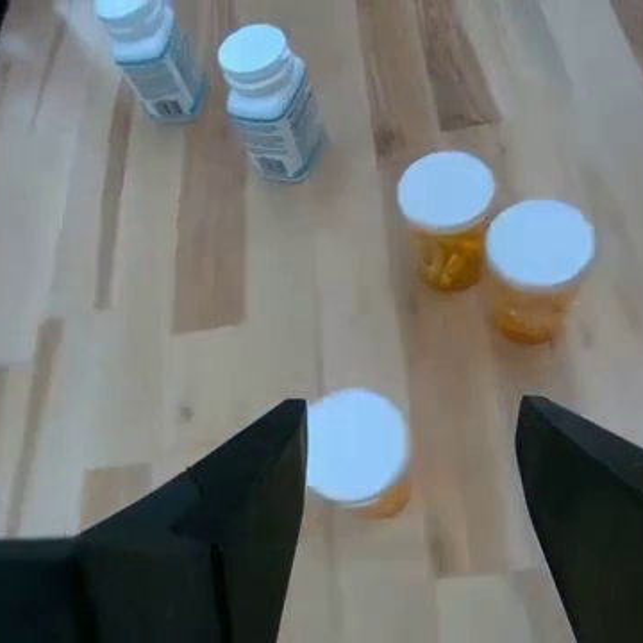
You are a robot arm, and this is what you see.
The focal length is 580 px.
The distance from the camera to the white cap @ (445, 193) is two hundred seventy-two millimetres.
For the tool tip to get to the white bottle @ (270, 106), move it sixty-two millimetres to the left, fifty-seven millimetres up and two hundred fifty-five millimetres forward.
The gripper, to aim squarely at the white cap @ (445, 193), must move in the image up.
Taken left-right from the claw, the white cap @ (445, 193) is located twenty-nine millimetres to the right.
